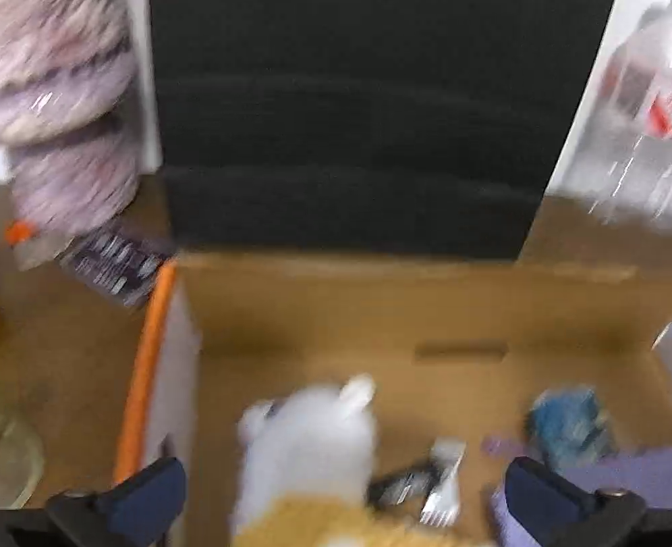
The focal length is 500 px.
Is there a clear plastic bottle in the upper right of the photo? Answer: Yes, there is.
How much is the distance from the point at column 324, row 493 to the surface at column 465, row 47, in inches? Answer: 9.3
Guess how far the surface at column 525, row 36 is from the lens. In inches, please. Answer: 9.7
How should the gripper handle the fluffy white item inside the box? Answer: It should close gently around the item and lift it straight up, clear of the sides of the box.
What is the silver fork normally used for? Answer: Eating food
